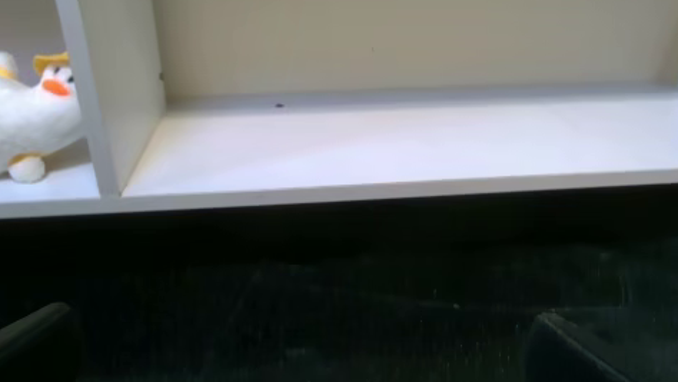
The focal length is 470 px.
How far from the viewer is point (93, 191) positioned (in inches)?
11.70

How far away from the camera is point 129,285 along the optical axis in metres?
0.359

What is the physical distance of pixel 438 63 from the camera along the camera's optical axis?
0.489 metres

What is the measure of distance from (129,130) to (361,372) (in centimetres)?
22.5

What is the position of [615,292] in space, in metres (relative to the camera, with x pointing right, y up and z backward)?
(0.204, -0.075, -0.366)

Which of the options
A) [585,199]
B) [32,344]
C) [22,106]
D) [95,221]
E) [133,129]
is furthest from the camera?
[585,199]

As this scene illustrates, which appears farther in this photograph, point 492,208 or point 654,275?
point 492,208

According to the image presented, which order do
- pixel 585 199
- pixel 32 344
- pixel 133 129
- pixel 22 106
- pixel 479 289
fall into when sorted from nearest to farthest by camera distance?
1. pixel 32 344
2. pixel 22 106
3. pixel 133 129
4. pixel 479 289
5. pixel 585 199

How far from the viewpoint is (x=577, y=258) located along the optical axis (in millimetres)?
401

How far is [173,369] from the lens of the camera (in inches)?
11.47

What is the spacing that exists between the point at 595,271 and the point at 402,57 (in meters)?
0.258

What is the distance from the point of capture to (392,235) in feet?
1.392

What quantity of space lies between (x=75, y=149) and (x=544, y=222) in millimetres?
409

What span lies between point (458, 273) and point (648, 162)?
16.1 cm

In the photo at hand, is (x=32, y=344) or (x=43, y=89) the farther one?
(x=43, y=89)

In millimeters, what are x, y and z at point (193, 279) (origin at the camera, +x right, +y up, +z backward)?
(-115, -70, -366)

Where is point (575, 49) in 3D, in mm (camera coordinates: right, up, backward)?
(248, 150, -506)

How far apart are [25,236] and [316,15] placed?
0.344m

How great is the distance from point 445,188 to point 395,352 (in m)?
0.114

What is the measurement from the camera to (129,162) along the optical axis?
31.5cm

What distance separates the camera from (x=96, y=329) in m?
0.317

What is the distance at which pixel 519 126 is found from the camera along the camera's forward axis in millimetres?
415

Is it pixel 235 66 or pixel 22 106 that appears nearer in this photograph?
pixel 22 106
